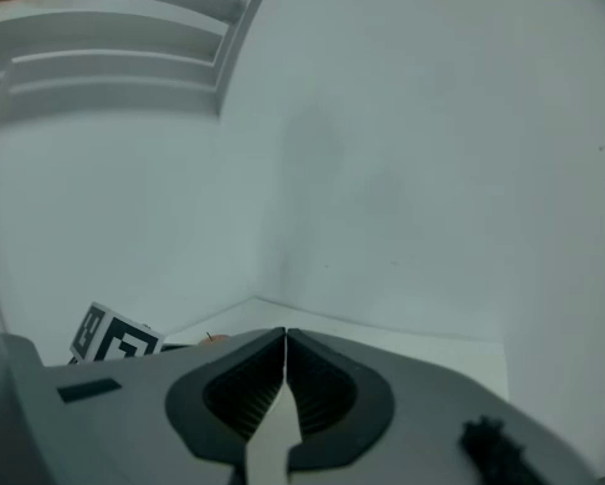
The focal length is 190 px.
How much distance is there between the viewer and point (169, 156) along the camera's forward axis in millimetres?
554

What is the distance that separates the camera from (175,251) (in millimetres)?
577

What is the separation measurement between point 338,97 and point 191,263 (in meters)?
0.689

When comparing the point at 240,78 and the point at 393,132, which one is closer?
the point at 393,132

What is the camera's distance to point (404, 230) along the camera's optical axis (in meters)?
0.352

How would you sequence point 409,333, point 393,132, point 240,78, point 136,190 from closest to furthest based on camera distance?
point 393,132 < point 409,333 < point 136,190 < point 240,78

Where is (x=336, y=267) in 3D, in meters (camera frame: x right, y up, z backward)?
(0.086, -0.065, -0.477)

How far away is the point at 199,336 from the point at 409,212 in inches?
25.67

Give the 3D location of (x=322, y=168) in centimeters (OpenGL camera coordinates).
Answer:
(5.0, 18.0, -43.7)

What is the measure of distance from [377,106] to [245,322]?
2.226ft

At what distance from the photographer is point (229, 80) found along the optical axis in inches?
23.33

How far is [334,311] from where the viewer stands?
507 millimetres

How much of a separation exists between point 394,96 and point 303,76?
257mm

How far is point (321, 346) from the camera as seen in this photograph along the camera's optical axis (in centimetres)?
8.6

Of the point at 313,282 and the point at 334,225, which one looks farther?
the point at 313,282

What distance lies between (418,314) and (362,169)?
13.00 inches

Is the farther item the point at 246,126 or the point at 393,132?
the point at 246,126

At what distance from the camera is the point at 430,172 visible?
0.295 metres

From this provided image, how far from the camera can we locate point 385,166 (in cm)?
34.5

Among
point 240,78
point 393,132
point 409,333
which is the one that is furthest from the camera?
point 240,78

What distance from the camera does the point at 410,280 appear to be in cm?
36.2

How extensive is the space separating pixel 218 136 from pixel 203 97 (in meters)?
0.203

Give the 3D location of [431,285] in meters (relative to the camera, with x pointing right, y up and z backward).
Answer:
(0.258, -0.087, -0.336)
